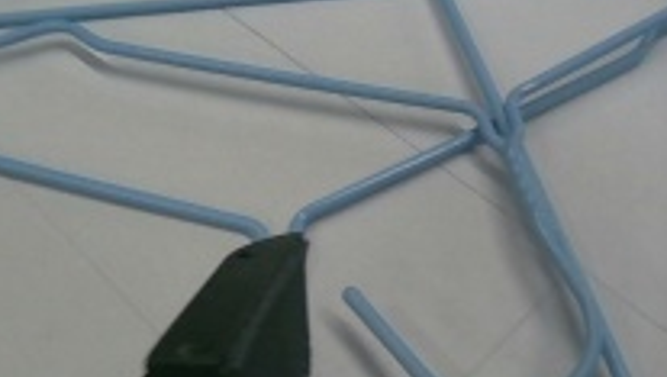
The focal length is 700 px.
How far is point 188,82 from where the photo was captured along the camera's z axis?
24.5cm

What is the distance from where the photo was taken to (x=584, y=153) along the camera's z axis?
8.27 inches

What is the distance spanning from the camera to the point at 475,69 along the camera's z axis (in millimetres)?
234

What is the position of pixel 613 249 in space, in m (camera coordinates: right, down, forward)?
(0.079, 0.017, 0.189)

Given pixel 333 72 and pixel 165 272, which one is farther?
pixel 333 72

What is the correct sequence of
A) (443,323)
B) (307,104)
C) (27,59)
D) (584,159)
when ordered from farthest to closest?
(27,59), (307,104), (584,159), (443,323)

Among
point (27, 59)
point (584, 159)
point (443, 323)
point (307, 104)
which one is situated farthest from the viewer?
point (27, 59)

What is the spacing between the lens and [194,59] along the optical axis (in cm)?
24.8

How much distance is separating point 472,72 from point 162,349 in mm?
183

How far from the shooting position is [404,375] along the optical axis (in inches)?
6.89

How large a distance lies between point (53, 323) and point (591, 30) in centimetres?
19.4

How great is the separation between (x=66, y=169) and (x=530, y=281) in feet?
0.470

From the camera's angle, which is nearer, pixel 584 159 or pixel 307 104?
pixel 584 159

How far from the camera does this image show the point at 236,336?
0.074 meters

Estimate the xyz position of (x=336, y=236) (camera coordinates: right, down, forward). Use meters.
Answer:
(0.001, 0.014, 0.201)

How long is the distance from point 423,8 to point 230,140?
8.7 centimetres

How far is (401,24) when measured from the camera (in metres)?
0.253

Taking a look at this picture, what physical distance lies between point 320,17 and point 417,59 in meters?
0.040

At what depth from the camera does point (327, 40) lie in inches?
9.88

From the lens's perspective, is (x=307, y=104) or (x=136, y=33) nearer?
(x=307, y=104)

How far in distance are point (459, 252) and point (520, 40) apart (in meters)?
0.090

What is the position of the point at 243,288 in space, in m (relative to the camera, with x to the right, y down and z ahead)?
(-0.011, 0.012, 0.086)

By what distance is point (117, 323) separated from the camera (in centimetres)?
19.2
